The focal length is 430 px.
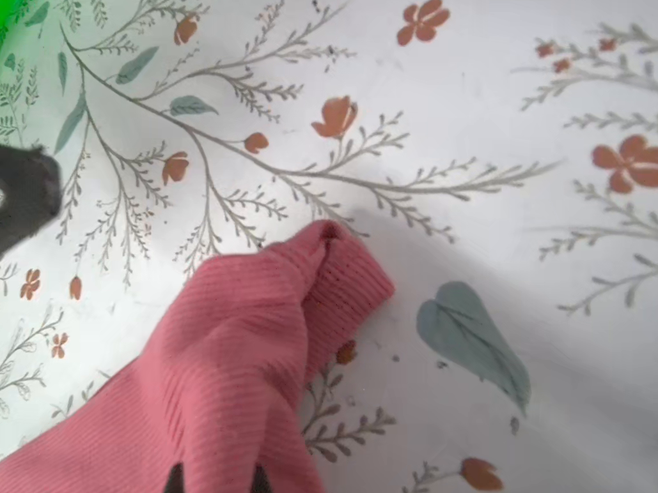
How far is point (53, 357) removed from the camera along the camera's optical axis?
178 mm

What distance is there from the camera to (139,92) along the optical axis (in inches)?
8.13

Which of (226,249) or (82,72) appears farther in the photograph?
(82,72)

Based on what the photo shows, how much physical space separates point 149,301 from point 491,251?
0.403 ft

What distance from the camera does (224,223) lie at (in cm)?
16.4

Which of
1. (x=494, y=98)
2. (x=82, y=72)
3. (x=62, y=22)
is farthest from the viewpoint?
(x=62, y=22)

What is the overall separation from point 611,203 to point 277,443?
9.7cm

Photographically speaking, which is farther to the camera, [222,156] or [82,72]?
[82,72]

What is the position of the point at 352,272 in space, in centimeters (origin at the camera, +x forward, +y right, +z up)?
(12.9, 0.5, -0.7)

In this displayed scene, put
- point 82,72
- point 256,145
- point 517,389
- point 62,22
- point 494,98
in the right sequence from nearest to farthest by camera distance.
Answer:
point 517,389
point 494,98
point 256,145
point 82,72
point 62,22

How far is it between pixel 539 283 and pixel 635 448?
3.7 cm

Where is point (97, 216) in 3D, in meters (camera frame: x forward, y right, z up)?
(0.193, -0.115, 0.014)

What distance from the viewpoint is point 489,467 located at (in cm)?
11.6

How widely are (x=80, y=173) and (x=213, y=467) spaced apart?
0.190 m

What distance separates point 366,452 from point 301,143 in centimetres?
9.9

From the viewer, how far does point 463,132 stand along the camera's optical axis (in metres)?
0.142

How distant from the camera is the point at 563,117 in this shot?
134 mm

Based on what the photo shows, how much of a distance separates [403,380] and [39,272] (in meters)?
0.187

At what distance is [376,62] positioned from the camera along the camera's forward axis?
159mm

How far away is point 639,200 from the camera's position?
123mm

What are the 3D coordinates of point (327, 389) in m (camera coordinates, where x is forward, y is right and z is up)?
(0.133, -0.002, -0.040)

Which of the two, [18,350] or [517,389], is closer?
[517,389]

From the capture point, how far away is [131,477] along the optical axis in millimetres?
125
